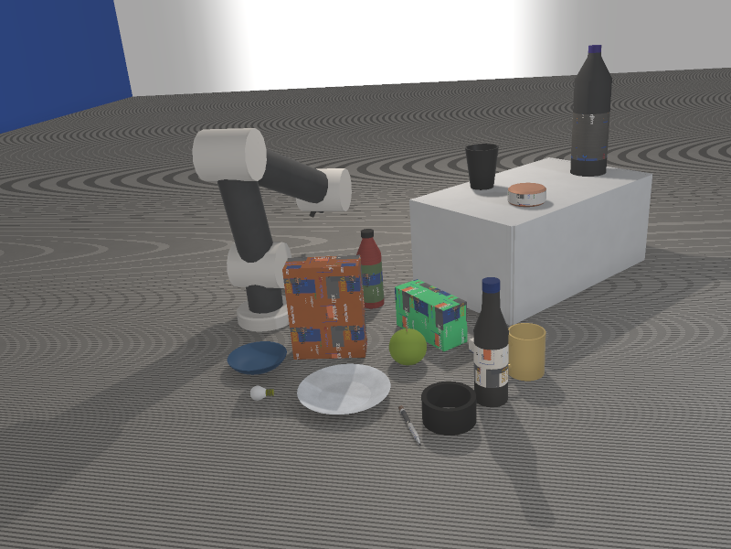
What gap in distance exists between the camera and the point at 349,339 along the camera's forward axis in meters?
1.367

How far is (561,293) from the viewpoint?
1.553 meters

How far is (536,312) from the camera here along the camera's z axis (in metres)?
1.511

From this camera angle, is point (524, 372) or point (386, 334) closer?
point (524, 372)

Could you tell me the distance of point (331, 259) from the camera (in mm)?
1349

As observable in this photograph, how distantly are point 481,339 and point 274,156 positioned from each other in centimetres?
61.4

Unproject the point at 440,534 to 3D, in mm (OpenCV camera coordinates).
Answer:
(103, 355, 915)

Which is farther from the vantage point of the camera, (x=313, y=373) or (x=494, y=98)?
(x=494, y=98)

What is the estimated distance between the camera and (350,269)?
1.308 m

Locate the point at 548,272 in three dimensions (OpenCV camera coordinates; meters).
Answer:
(0.410, -0.005, 1.499)

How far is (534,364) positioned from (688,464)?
314mm

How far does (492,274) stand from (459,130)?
7.384 feet

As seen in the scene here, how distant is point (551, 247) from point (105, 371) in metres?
0.994

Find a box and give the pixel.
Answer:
[431,314]

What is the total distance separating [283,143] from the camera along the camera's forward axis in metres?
3.592

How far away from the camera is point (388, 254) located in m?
1.923

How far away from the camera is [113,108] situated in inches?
216.85

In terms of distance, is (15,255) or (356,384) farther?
(15,255)
